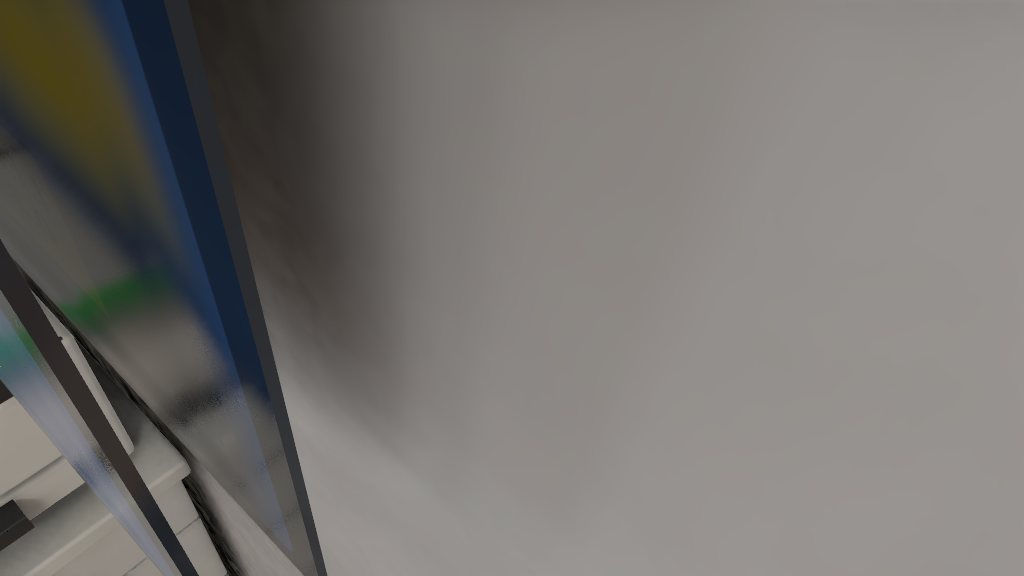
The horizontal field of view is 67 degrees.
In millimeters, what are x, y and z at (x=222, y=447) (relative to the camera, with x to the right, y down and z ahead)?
(-104, 57, 281)

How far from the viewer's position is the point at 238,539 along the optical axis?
3.411ft

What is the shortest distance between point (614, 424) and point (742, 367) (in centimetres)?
6.4

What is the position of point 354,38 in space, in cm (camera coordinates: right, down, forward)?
(-4.7, -7.4, 23.1)

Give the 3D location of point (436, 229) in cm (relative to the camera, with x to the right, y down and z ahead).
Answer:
(-2.5, -1.9, 25.8)

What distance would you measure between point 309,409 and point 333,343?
0.109m

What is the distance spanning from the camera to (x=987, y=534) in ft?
0.555

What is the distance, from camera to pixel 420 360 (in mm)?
324

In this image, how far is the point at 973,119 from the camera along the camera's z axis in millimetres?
125

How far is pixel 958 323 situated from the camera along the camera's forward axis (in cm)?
14.7

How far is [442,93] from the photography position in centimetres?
21.6

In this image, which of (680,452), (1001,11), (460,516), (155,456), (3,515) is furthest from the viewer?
(155,456)

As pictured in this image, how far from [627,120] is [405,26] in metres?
0.074

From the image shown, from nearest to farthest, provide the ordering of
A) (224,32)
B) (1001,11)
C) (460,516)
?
(1001,11), (224,32), (460,516)

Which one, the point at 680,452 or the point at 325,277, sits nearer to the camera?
the point at 680,452

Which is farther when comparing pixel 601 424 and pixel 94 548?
pixel 94 548

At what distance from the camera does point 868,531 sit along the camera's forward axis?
7.65 inches

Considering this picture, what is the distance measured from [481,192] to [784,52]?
0.106 meters

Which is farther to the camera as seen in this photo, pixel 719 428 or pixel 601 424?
pixel 601 424

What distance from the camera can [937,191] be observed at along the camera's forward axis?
13.6 centimetres

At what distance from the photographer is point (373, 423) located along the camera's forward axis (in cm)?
40.8

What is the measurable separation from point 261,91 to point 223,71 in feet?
0.083

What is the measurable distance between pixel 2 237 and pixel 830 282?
382mm
